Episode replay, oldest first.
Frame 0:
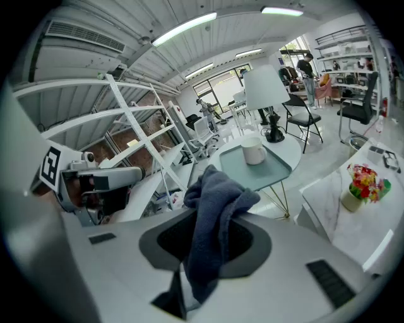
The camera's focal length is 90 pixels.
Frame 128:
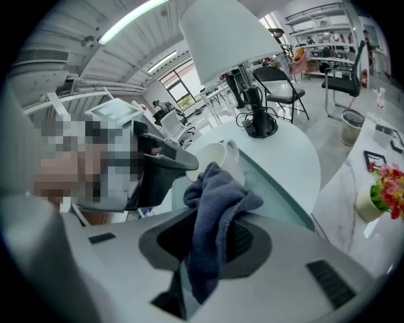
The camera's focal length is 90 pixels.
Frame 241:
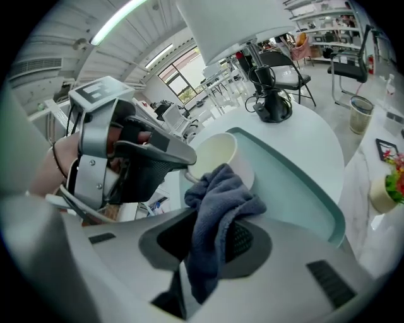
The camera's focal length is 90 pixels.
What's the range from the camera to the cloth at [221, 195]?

0.08 m

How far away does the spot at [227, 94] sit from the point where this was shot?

2.77 m

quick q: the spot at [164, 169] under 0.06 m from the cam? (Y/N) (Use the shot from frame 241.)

N

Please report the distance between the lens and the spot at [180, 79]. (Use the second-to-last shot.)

3.58 m

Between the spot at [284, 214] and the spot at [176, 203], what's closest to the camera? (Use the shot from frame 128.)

the spot at [284, 214]

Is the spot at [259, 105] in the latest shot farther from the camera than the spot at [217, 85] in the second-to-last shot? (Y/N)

N

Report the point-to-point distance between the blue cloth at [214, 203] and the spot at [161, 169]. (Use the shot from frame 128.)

0.09 m

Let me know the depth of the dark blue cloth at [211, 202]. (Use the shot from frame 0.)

0.09 m

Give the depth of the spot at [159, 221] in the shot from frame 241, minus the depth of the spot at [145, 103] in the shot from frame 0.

-2.00 m

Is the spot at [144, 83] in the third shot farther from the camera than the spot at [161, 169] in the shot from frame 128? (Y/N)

Y

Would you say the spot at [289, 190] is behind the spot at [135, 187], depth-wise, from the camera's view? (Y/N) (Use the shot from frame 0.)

N

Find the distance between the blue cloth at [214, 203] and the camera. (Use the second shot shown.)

0.08 m

